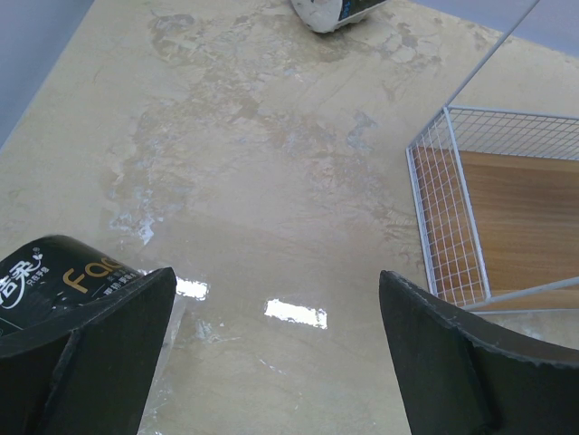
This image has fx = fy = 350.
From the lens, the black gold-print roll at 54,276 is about 21.8 centimeters away.
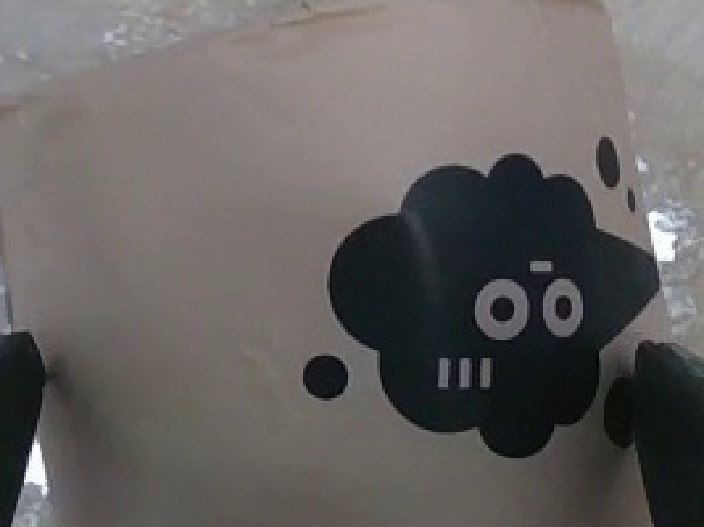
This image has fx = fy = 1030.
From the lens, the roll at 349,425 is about 13.4 centimeters away.
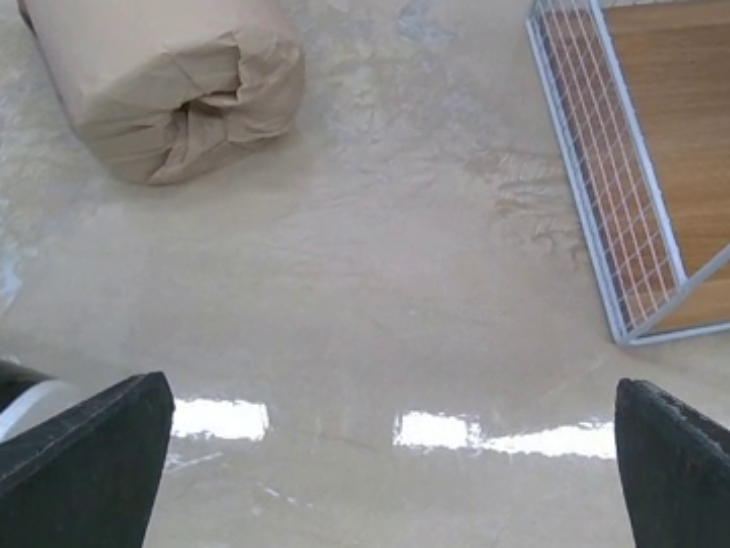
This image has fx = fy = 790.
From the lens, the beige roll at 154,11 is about 32.5 centimeters away.
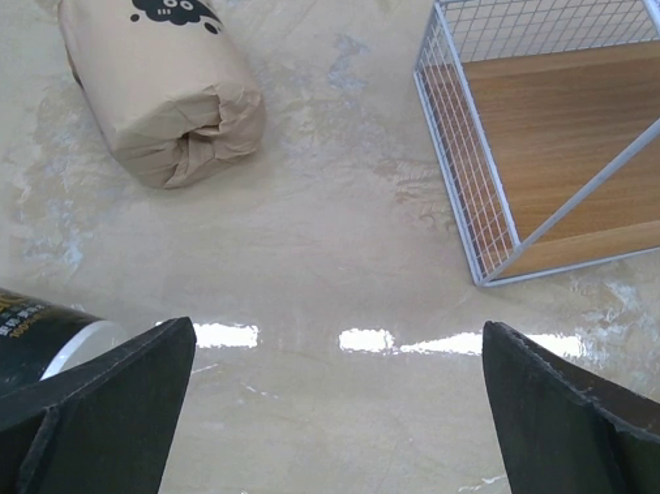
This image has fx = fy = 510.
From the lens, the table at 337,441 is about 34.0 centimeters away.
